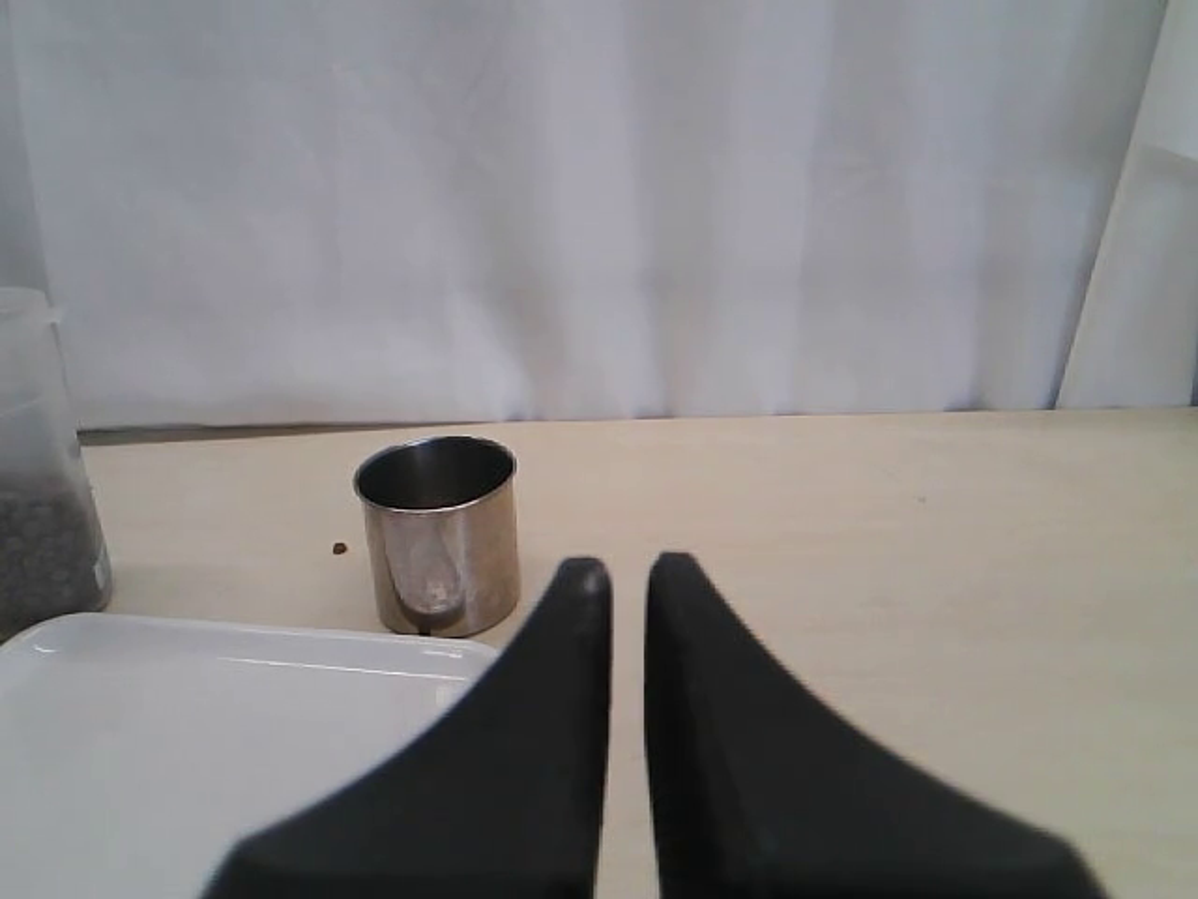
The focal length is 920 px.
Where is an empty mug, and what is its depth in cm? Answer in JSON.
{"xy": [435, 534], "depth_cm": 45.9}
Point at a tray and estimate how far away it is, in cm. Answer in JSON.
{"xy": [189, 751], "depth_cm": 41.5}
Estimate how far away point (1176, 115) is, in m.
0.618
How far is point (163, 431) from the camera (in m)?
0.743
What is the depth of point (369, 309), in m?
0.700
